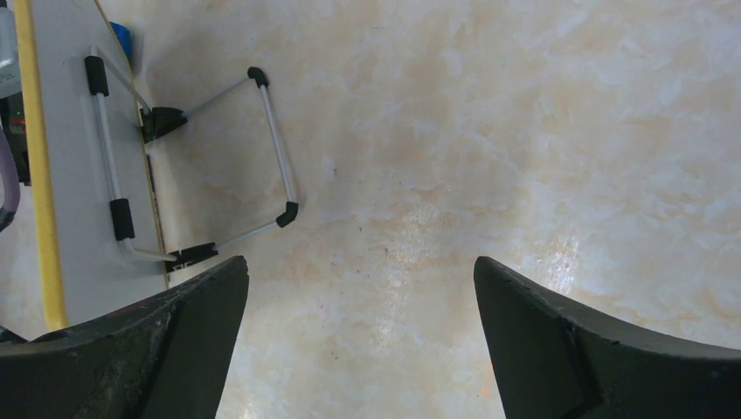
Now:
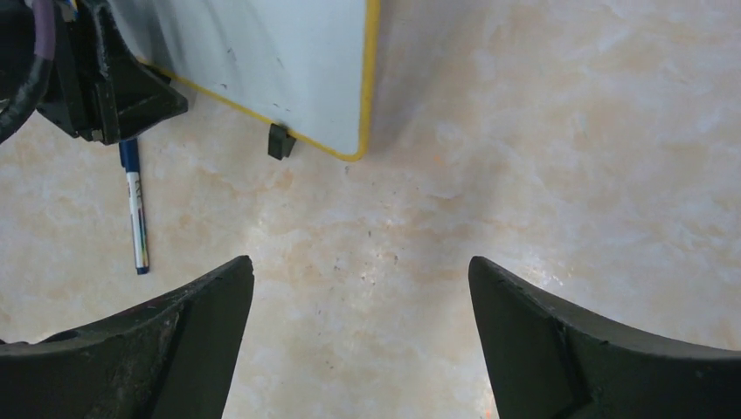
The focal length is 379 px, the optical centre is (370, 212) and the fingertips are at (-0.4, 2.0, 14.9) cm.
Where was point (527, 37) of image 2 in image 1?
[489, 31]
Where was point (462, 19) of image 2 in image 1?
[428, 21]
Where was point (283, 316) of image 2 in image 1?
[289, 312]
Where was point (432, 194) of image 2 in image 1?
[415, 187]
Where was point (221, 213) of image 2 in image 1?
[228, 223]
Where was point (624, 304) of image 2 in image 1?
[605, 276]
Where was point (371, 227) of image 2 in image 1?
[362, 223]
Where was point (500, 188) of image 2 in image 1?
[477, 176]
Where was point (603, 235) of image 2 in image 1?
[579, 211]
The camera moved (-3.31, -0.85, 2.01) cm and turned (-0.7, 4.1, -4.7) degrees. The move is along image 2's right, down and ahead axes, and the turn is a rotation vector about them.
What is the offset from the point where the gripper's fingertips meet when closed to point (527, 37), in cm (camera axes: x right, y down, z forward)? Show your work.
Match in image 1: (489, 31)
Lens distortion: small
Without the rotation = (489, 31) rotated by (0.7, -4.1, 4.7) degrees = (475, 38)
Shift in x = 475 - 527 = -52 px
Pixels from centre = 475 - 370 = 105 px
Depth = (focal length * move right - pixels from centre * move ahead) / shift = (379 * (-3.31) - 105 * 2.01) / (-52) = (-1254.49 - 211.05) / (-52) = -1465.54 / (-52) = 28.2 cm
Right of the camera = (x - centre x) * depth / focal length = (527 - 370) * 28.2 / 379 = 11.7 cm
Down from the camera = (y - centre y) * depth / focal length = (37 - 212) * 28.2 / 379 = -13.0 cm
Offset = (right, down, depth) - fingertips = (11.7, -13.0, 28.2) - (-0.4, 2.0, 14.9) = (12.1, -15.0, 13.3) cm
Between the fingers? no
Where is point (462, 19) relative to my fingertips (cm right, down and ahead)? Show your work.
Match in image 1: (428, 21)
Lens distortion: small
Without the rotation = (428, 21) rotated by (0.7, -4.1, 4.7) degrees = (416, 21)
Shift in x = 416 - 462 = -46 px
Pixels from centre = 416 - 370 = 46 px
Depth = (focal length * move right - pixels from centre * move ahead) / shift = (379 * (-3.31) - 46 * 2.01) / (-46) = (-1254.49 - 92.46) / (-46) = -1346.95 / (-46) = 29.3 cm
Right of the camera = (x - centre x) * depth / focal length = (462 - 370) * 29.3 / 379 = 7.1 cm
Down from the camera = (y - centre y) * depth / focal length = (19 - 212) * 29.3 / 379 = -14.9 cm
Offset = (right, down, depth) - fingertips = (7.1, -14.9, 29.3) - (-0.4, 2.0, 14.9) = (7.5, -16.9, 14.4) cm
Between the fingers? no
